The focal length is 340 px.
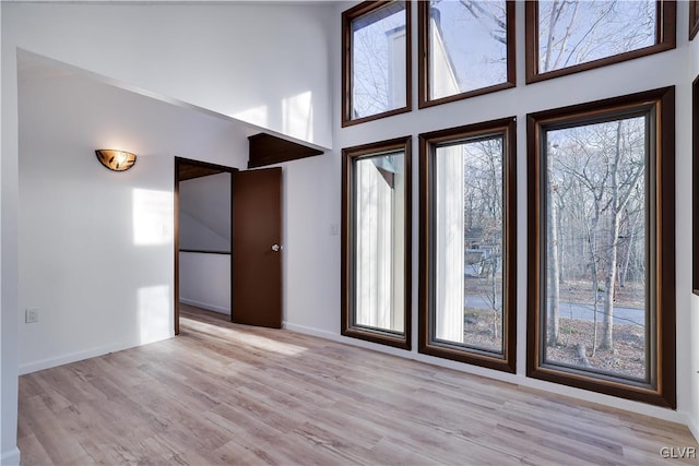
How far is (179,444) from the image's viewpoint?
185cm

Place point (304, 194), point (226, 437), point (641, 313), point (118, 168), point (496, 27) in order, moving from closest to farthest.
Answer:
point (226, 437) → point (641, 313) → point (496, 27) → point (118, 168) → point (304, 194)

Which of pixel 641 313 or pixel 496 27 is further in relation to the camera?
pixel 496 27

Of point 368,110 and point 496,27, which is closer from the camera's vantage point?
point 496,27

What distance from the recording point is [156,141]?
365cm

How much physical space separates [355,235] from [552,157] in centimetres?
191

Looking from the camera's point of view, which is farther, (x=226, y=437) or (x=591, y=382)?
(x=591, y=382)

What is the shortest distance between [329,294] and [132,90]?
8.21 ft

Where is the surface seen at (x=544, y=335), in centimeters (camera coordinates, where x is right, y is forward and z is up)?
(146, 256, -77)

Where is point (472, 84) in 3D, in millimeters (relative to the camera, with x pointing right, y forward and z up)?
(1030, 2869, 1245)

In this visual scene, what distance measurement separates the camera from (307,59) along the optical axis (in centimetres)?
340

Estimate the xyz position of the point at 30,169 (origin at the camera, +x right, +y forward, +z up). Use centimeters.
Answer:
(-259, 278, 51)

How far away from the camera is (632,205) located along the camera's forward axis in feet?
7.52

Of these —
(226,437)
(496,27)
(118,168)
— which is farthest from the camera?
(118,168)

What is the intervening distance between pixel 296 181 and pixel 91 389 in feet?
8.65

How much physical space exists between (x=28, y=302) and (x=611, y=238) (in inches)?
176

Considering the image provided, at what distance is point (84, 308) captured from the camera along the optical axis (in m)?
3.11

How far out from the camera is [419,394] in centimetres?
243

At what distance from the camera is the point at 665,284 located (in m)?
2.10

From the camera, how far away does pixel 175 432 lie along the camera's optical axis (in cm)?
196

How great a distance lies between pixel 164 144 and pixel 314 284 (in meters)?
2.23

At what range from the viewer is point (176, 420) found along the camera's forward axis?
2082 mm

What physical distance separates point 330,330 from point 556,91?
2.96 m
